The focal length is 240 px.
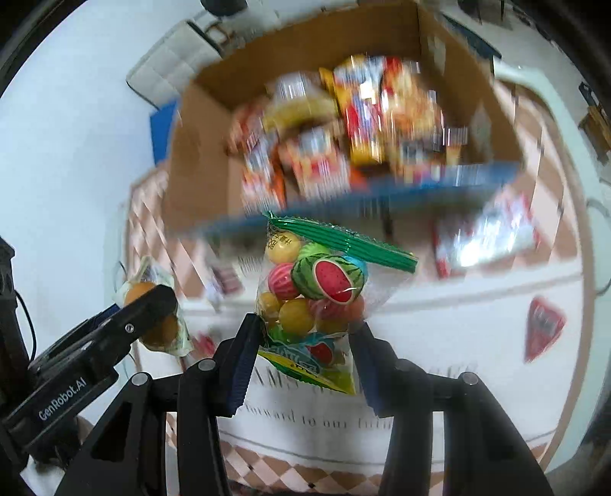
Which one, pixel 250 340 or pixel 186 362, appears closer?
pixel 250 340

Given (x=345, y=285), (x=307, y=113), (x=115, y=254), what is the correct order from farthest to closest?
(x=115, y=254) > (x=307, y=113) > (x=345, y=285)

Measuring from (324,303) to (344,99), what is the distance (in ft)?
0.66

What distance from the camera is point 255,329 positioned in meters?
0.11

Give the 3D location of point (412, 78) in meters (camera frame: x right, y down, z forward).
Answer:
(0.108, -0.180, 0.161)

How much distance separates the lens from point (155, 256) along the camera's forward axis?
1.266ft

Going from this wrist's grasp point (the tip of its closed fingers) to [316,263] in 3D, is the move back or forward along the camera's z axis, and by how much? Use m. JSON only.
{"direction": "back", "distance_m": 0.033}

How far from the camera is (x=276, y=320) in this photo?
0.352 ft

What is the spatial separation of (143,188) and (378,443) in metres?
0.64

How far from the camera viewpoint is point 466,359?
176 millimetres

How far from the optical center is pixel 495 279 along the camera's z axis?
0.17 meters

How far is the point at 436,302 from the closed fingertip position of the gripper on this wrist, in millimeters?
144

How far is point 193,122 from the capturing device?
0.789ft

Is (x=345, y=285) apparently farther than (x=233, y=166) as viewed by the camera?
No

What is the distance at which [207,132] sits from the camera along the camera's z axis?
263 mm

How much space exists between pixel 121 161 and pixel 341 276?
0.93 m

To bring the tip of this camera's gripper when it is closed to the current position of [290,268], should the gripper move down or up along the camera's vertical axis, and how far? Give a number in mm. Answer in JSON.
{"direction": "up", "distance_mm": 32}

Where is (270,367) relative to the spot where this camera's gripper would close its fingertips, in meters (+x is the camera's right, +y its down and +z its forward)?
(-0.041, 0.096, 0.134)

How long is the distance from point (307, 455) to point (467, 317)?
26.8cm

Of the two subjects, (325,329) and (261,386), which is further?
(261,386)

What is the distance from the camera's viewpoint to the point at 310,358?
10.9cm

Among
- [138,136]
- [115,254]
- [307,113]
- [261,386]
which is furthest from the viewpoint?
[138,136]

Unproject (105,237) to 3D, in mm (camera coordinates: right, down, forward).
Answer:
(-642, -70, 554)

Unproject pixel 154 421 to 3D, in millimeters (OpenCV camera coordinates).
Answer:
(-50, 54, 52)

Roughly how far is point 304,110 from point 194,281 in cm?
28.0

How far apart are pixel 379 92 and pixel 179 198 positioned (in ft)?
0.77

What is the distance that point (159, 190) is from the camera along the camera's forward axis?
0.39 metres
